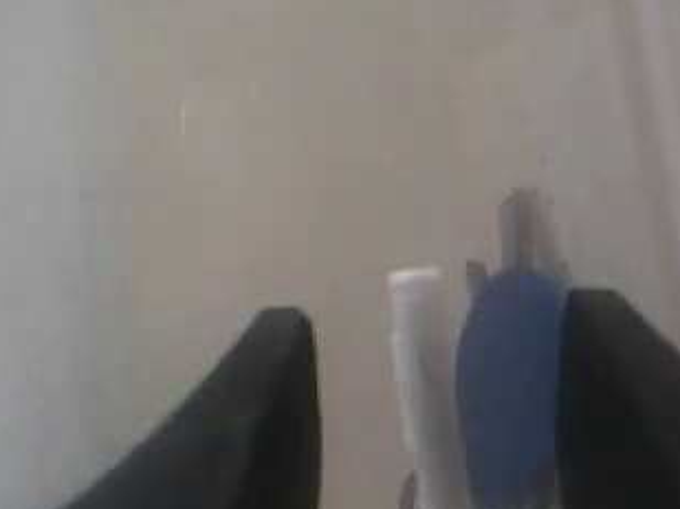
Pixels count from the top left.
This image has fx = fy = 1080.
<question>How far off is the spot at 38,126 from whoever took this picture?</question>
<answer>15.0 centimetres.</answer>
<question>Can you estimate how far the spot at 390,435 is from the spot at 205,58?</question>
<answer>6.0 centimetres.</answer>
<question>Can you tell how far the spot at 119,415 is from the camera?</question>
<answer>15.3 centimetres.</answer>
<question>Checking: how far is the spot at 593,100 from my camera right now?</question>
<answer>16.4 centimetres.</answer>
<question>Give the depth of the spot at 245,65 relative to the camera.</question>
<answer>15.7 centimetres.</answer>
<question>Tell me how far into the scene the spot at 615,221 sits, measured from the camera.</question>
<answer>16.3 centimetres.</answer>
<question>Tell me how far into the scene the spot at 205,58 sits, measured from the camera.</question>
<answer>15.5 centimetres.</answer>
<question>Estimate the distance from the camera to the spot at 390,435.</question>
<answer>15.6 centimetres.</answer>
